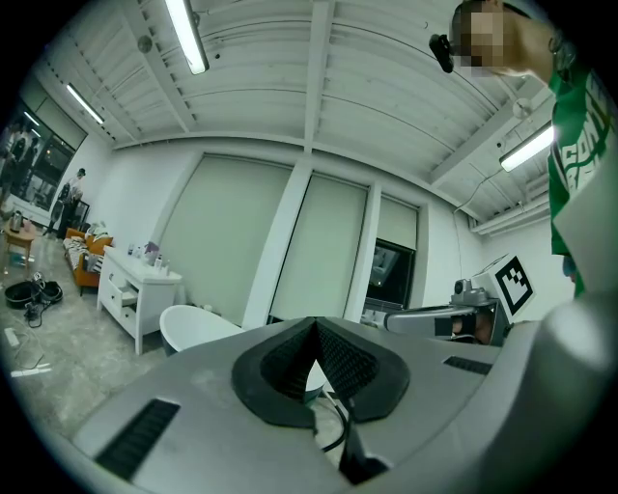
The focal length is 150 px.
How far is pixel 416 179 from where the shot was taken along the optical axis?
1.546 meters

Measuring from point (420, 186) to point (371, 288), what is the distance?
152.2 cm

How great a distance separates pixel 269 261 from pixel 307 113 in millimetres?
1569

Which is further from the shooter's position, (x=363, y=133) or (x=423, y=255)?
(x=423, y=255)

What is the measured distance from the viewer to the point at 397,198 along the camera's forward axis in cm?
185.0

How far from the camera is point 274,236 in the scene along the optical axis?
147.4 centimetres

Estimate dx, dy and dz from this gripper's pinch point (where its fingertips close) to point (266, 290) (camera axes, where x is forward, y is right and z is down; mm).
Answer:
(1244, -445, 371)

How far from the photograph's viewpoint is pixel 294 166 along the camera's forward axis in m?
1.690

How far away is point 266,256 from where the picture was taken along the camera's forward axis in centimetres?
142.4

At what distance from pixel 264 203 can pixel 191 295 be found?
56.83 inches

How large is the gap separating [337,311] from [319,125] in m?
2.172

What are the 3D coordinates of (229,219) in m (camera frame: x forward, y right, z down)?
(1.638, -1.014, -0.344)

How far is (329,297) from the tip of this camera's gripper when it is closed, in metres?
1.536

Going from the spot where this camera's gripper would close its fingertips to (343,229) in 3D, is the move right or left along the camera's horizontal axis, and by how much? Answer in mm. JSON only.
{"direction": "right", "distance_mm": 371}

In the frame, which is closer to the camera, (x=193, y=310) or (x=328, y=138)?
(x=193, y=310)

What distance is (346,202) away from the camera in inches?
71.33

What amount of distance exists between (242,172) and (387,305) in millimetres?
2624

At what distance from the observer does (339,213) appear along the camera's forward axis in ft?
5.799

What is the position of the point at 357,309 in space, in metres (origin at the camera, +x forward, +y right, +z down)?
(1.380, 0.465, 0.630)

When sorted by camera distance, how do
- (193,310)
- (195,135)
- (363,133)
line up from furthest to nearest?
1. (195,135)
2. (363,133)
3. (193,310)

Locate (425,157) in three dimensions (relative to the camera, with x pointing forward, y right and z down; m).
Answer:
(1.355, 1.394, -1.107)

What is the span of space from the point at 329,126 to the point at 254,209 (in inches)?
53.22

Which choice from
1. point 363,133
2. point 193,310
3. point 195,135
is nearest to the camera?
point 193,310

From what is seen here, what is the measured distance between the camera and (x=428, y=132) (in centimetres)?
105.7

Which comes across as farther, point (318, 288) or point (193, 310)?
point (318, 288)

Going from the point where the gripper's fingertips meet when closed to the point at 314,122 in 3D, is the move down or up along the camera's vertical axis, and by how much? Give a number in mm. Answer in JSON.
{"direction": "up", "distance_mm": 1397}

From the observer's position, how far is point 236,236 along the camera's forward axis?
5.256 feet
